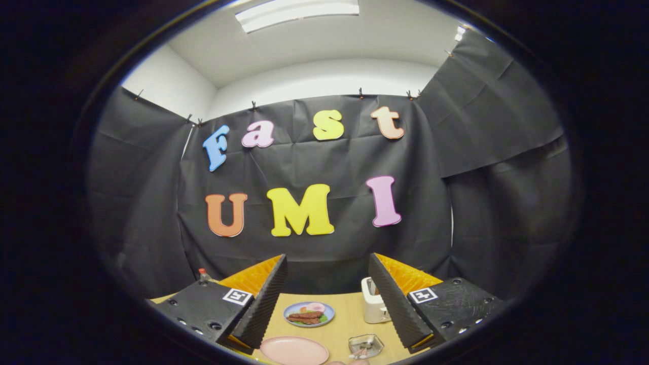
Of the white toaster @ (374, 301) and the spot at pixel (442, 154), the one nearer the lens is the white toaster @ (374, 301).
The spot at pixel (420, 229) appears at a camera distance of 76cm.
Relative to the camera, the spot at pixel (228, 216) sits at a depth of 83cm.
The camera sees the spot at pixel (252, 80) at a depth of 129cm.
